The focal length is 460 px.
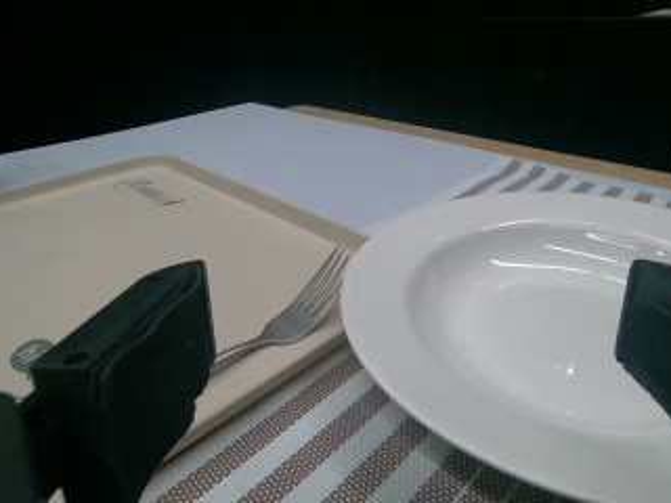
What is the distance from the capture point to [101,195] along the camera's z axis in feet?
1.44

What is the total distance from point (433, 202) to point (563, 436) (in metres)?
0.25

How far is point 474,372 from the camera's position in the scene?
0.19 meters

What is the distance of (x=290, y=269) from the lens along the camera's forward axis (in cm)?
29.1

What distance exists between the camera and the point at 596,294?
230mm

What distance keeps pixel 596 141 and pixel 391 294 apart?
1613 mm

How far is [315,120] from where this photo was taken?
0.65 m

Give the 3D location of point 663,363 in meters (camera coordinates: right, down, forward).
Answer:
(0.057, 0.019, 0.074)

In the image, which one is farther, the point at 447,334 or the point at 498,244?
the point at 498,244

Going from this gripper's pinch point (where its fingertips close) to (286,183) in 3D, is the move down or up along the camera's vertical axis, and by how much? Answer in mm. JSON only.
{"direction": "up", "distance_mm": 73}

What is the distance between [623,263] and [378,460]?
17.0cm

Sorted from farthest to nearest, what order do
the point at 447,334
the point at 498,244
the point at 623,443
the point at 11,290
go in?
the point at 11,290 → the point at 498,244 → the point at 447,334 → the point at 623,443

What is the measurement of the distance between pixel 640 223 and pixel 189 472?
10.00 inches

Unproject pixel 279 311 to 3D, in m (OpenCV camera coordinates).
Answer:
(-0.030, 0.033, 0.254)

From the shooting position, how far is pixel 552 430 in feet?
0.46

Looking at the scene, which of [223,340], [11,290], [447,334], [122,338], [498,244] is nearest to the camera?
[122,338]

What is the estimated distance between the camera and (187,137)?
0.62 meters

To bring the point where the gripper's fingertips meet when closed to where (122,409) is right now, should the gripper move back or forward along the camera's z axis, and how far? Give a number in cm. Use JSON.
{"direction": "back", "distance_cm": 4.8}

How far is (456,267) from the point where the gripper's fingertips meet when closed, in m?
0.15

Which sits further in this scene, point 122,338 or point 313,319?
point 313,319

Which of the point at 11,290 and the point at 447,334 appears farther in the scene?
the point at 11,290

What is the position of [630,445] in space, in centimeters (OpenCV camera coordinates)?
(9.4, 6.2, 13.7)

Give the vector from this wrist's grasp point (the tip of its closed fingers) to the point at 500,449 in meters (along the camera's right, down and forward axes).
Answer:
(0.031, 0.050, 0.019)

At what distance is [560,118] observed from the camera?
1.51 metres

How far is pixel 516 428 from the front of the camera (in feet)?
0.46

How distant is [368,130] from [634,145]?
132.3 cm

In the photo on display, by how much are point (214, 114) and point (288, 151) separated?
0.869 ft
